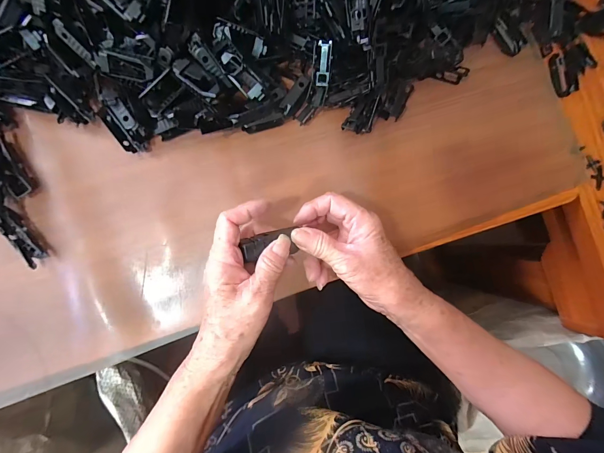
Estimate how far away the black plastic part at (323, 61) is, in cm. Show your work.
Endpoints: (325, 41), (322, 87)
Actual size ~ 4.8 cm
Apparent size = sqrt((325 - 322)**2 + (87 - 41)**2) = 46 px
Focal length ~ 310 px
Distance from the camera = focal length * actual size / apparent size = 310 * 4.8 / 46 = 32.3 cm
